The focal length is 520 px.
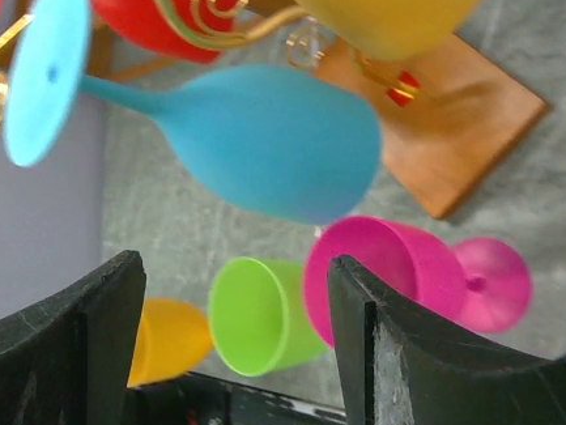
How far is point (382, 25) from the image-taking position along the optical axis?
249mm

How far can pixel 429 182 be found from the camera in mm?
434

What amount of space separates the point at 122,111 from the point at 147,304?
1.643 ft

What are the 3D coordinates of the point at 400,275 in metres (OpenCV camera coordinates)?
(0.078, 0.042, 0.347)

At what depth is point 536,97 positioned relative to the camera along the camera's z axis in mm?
379

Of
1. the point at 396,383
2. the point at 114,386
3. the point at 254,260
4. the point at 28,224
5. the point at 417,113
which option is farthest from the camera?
the point at 28,224

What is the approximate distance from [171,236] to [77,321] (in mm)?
656

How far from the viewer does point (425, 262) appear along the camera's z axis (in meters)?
0.284

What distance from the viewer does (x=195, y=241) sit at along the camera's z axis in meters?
0.694

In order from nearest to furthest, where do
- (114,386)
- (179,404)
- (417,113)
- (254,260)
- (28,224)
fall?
(114,386)
(254,260)
(417,113)
(179,404)
(28,224)

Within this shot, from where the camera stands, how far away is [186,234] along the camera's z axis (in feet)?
2.330

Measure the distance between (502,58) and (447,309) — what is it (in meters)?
0.230

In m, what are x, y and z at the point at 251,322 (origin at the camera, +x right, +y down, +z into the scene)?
(-0.025, 0.087, 0.411)

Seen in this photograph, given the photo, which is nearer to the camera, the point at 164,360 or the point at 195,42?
the point at 195,42

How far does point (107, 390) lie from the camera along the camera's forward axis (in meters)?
0.112

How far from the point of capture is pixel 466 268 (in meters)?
0.422

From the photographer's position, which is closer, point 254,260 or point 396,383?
point 396,383

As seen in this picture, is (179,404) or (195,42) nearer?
(195,42)

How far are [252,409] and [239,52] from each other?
436 millimetres

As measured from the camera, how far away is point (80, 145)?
89.8cm

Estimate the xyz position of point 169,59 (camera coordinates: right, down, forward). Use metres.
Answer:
(-0.170, -0.229, 0.756)

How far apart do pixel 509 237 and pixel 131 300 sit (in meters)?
0.346

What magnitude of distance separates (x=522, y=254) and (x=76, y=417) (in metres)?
0.375
